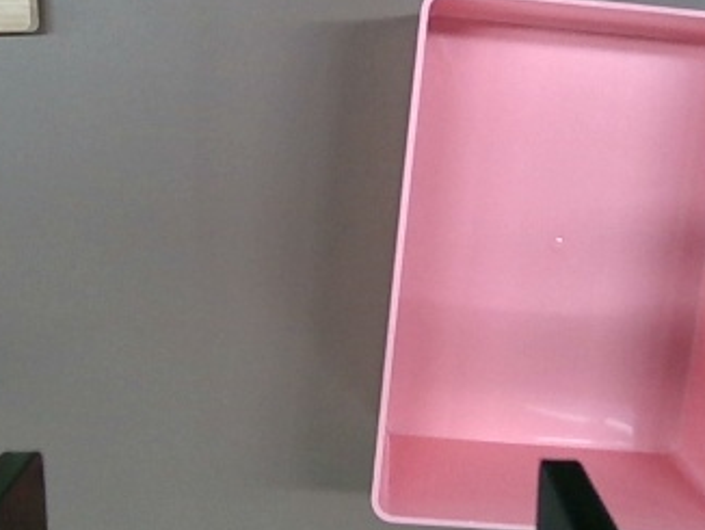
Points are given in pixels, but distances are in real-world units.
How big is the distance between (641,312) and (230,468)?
1.039ft

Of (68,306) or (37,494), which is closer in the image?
(37,494)

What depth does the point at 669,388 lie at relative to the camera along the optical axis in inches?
24.37

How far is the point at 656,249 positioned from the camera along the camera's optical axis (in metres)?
0.59

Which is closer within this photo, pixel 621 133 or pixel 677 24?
pixel 677 24

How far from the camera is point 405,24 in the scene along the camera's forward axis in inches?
21.75

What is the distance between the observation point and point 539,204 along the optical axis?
0.58m

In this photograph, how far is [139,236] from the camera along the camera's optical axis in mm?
584

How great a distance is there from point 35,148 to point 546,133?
0.35 m

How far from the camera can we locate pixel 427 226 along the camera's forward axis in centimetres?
58.6

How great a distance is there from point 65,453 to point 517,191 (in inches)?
14.74

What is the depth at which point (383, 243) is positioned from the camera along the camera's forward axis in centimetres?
58.8

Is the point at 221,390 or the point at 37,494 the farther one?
the point at 221,390

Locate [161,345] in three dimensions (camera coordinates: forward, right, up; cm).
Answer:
(60.3, -13.6, -5.6)

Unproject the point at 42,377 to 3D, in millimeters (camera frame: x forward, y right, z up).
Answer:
(607, -221, -79)

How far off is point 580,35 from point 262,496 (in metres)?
0.40

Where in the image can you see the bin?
[398, 297]

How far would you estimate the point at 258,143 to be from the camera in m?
0.57
